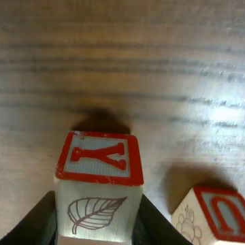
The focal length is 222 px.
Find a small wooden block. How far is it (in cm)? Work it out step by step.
Pixel: (97, 184)
Edge pixels: (56, 188), (141, 188)
Apparent size = 141 - 56 = 85 px
Physical size ≈ 2.8 cm
Depth = focal length * physical size / apparent size = 222 * 2.8 / 85 = 7.3 cm
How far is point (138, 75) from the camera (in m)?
0.083
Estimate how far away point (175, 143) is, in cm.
10.1
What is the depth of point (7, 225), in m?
0.138
